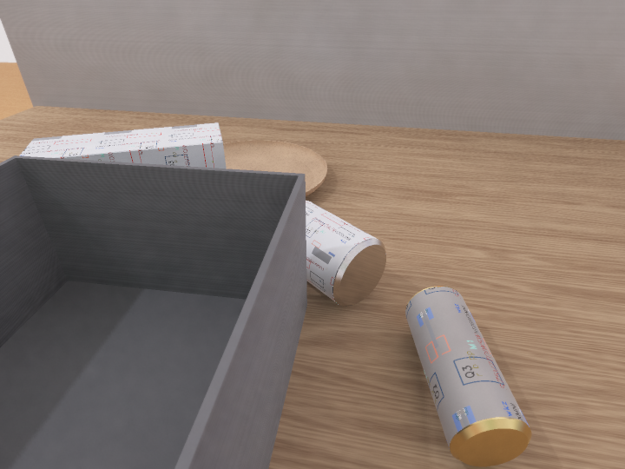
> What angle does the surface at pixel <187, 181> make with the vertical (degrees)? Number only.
0
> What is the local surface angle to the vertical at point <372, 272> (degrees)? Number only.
0
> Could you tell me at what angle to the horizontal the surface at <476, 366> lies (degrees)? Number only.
1
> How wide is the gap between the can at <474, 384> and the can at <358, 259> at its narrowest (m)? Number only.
0.05
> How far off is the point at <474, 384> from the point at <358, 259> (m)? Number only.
0.15
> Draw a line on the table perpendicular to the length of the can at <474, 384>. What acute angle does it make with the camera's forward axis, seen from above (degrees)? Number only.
87
